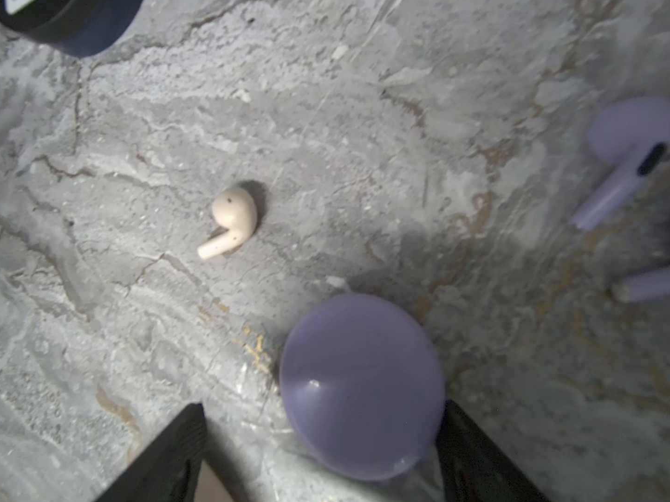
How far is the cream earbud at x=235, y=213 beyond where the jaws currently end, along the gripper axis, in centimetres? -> 4.0 cm
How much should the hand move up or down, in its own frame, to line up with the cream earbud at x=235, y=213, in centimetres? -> 4.8 cm up
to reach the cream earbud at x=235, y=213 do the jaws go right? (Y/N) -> N
